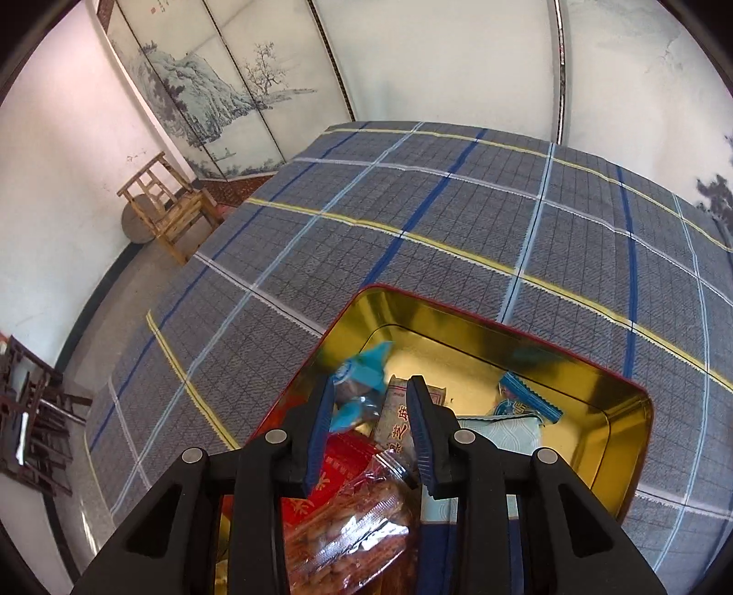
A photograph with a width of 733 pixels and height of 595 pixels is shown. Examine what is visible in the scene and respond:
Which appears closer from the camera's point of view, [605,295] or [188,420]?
[605,295]

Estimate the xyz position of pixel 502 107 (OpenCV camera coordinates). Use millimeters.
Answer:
(260, -392, 394)

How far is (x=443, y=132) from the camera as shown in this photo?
345 mm

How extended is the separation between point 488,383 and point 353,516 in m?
0.107

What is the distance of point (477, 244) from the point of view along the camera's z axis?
0.710ft

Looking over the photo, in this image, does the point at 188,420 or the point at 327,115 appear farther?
the point at 327,115

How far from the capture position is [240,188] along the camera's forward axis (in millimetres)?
1330

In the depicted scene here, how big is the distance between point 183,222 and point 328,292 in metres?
1.641

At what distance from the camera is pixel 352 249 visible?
9.70 inches

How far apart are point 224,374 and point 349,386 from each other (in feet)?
0.416

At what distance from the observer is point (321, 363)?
0.147 meters

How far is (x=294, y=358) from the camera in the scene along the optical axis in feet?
0.658

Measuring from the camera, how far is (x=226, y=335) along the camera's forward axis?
23.0 centimetres

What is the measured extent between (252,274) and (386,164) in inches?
8.31

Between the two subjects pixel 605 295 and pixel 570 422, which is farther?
pixel 605 295

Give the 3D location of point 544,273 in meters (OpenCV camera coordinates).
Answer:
(0.136, -0.028, 0.185)

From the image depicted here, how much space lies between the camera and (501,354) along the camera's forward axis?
0.462 feet

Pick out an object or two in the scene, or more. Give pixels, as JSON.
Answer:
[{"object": "red tin", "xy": [609, 471]}]
